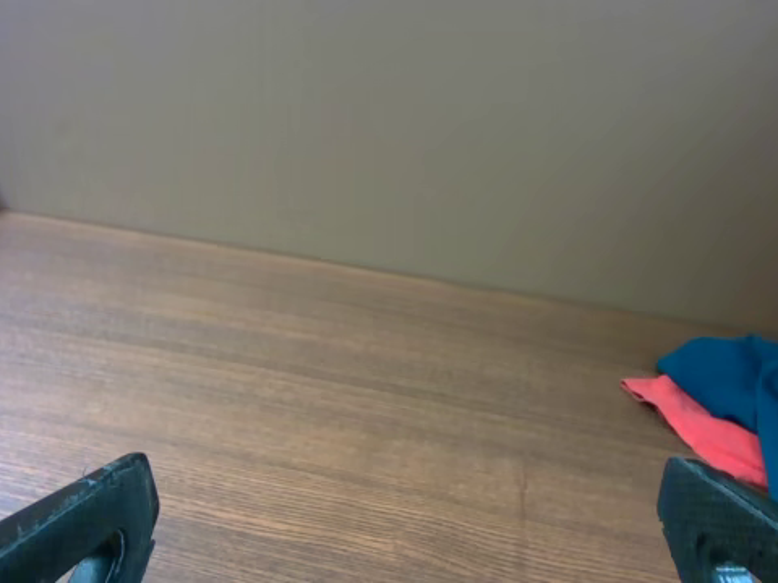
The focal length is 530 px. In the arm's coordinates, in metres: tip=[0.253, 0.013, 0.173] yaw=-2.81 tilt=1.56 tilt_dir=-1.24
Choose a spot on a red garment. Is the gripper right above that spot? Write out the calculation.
Red garment: pixel (725, 444)
Going straight down, the gripper lands: below the picture
Error right in the picture: about 0.269 m
Error up in the picture: about 0.255 m
Picture right, in the arm's axes = (cos(yaw), sin(yaw)) = (cos(-2.81), sin(-2.81)) = (-0.946, -0.326)
Picture up, in the arm's axes = (-sin(yaw), cos(yaw)) = (0.326, -0.946)
Move = error right * picture right + error up * picture up = 0.269 * (-0.946, -0.326) + 0.255 * (0.326, -0.946) = (-0.171, -0.329) m
Target = tip + move = (0.253, 0.013) + (-0.171, -0.329) = (0.082, -0.316) m
Distance to move = sqrt((-0.171)^2 + (-0.329)^2) = 0.371 m
Lined up (within 0.02 m)? 0.371 >= 0.02, so no
